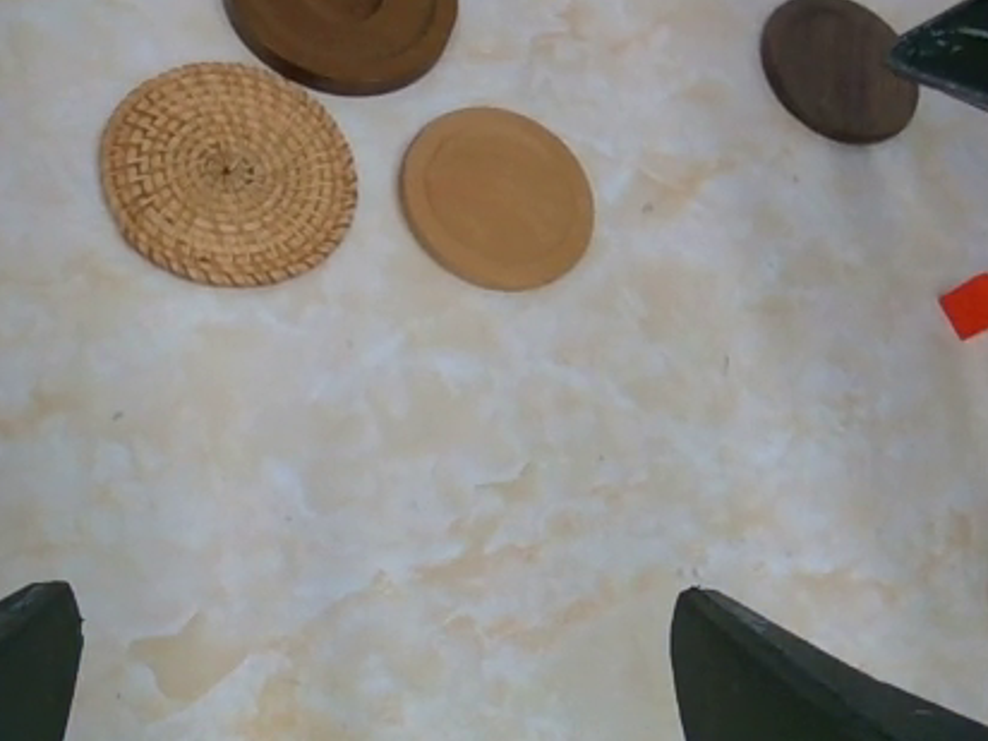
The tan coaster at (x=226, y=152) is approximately 0.106 m in width.
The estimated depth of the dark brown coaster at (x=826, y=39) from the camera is 0.537 m.
